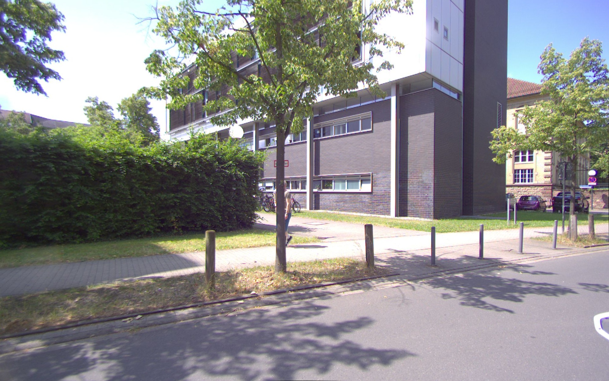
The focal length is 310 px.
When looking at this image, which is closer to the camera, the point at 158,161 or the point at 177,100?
the point at 177,100

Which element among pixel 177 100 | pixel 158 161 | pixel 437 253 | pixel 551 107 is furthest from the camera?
pixel 551 107

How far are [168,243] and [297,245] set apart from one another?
3276 millimetres

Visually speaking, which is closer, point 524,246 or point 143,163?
point 524,246

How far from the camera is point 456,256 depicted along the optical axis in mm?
7233

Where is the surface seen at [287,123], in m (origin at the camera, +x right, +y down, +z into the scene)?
(-0.37, -1.26, 5.89)

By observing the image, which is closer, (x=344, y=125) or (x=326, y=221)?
(x=326, y=221)

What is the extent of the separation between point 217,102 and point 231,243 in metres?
4.34

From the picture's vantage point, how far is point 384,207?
19.4 meters

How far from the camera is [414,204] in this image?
1796 cm

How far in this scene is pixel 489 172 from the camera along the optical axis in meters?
24.3

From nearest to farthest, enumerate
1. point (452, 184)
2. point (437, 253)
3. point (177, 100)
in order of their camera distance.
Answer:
point (177, 100) → point (437, 253) → point (452, 184)

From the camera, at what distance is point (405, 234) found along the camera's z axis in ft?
34.4

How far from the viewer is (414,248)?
820 cm

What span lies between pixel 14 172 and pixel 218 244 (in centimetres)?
620

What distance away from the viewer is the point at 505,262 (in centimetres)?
684

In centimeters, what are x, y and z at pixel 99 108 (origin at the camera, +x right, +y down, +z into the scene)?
(-3116, -1217, 4695)

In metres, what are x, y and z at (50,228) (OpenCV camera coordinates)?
(-7.39, 0.98, 9.02)

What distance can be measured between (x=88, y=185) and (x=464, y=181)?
21467 mm

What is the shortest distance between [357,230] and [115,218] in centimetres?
770

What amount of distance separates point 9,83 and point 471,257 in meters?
8.94

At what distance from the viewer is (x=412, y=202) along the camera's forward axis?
1804cm

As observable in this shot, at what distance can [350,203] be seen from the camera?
2133 centimetres
